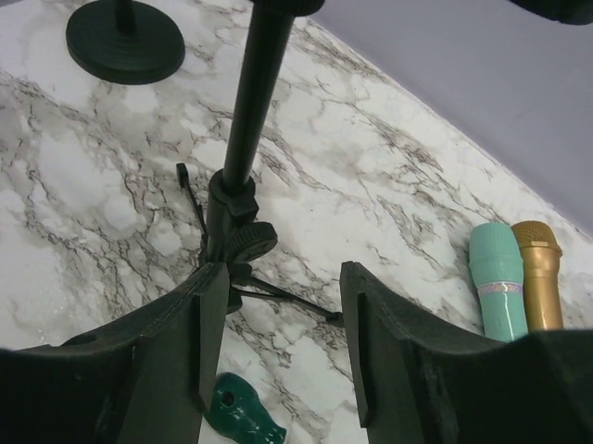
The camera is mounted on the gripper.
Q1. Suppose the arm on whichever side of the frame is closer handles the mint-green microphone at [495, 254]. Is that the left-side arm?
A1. No

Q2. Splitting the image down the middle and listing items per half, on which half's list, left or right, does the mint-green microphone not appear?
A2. Left

